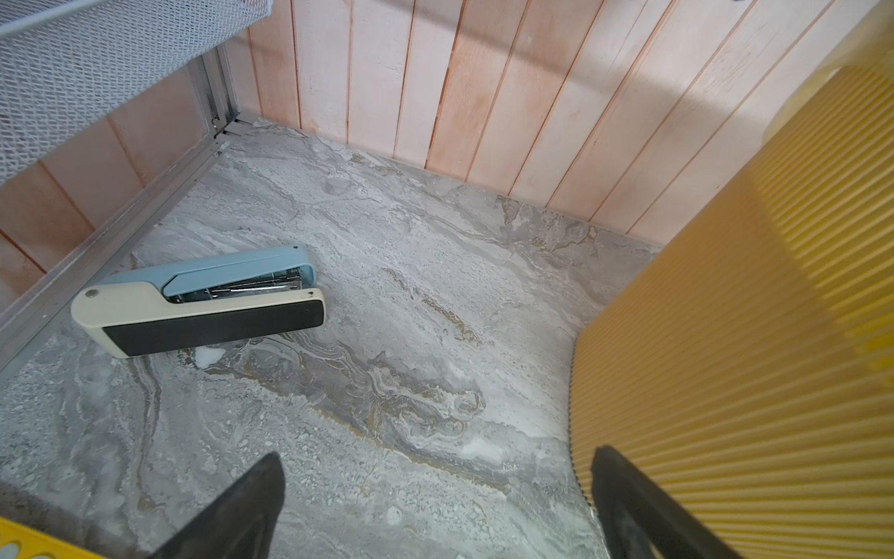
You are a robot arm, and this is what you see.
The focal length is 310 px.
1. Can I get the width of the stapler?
2.4 inches, roughly.
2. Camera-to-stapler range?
The depth is 9.3 inches.
